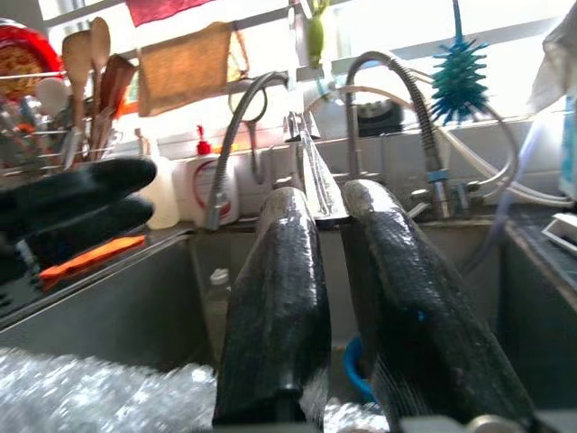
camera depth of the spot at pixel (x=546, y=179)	50.4 cm.
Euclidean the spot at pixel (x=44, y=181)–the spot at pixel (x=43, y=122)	57.5 cm.
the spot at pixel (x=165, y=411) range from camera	17.5 cm.
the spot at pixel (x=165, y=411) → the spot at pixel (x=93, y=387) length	5.5 cm.
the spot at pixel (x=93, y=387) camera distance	20.0 cm.
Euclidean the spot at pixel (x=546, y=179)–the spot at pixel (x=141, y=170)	54.1 cm.
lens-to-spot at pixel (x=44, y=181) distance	18.8 cm.
